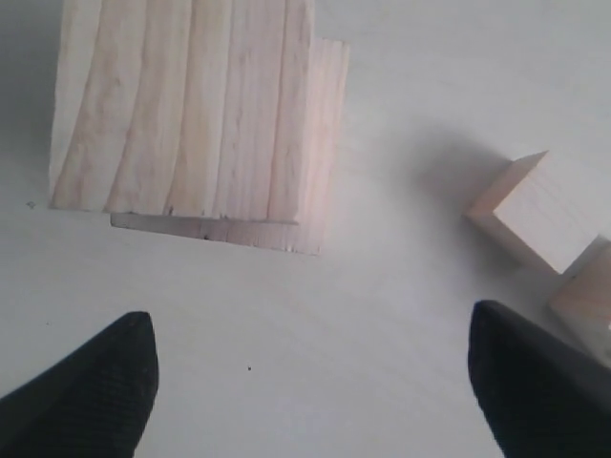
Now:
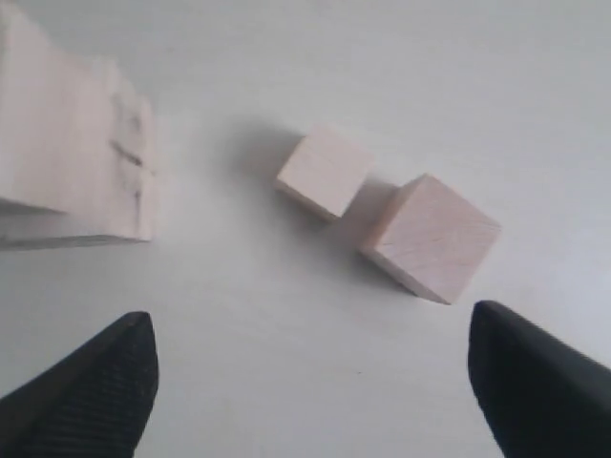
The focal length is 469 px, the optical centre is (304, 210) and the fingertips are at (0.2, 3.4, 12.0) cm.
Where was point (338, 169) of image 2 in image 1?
[567, 216]
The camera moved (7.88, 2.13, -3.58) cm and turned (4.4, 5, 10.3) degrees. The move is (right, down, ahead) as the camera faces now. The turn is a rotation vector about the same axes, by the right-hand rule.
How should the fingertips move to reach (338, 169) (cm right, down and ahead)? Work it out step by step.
Same point in image 1: (567, 216)
Lens distortion: small
Corrected for the turn = (567, 216) rotated by (-4.4, -5, -10.3) degrees = (516, 209)
Parallax in x = 516 - 338 = 178 px
Pixels from centre = 516 - 304 = 212 px
Depth = (focal length · move right - pixels from centre · move ahead) / parallax = (469 · 7.88 - 212 · (-3.58)) / 178 = (3695.72 - (-758.96)) / 178 = 4454.68 / 178 = 25.0 cm
Right of the camera = (x - centre x) · depth / focal length = (338 - 304) · 25.0 / 469 = 1.8 cm
Down from the camera = (y - centre y) · depth / focal length = (169 - 210) · 25.0 / 469 = -2.2 cm
From the fingertips = (right, down, depth) - fingertips = (1.8, -2.2, 25.0) - (0.2, 3.4, 12.0) = (1.6, -5.6, 13.0) cm
Between the fingers? no
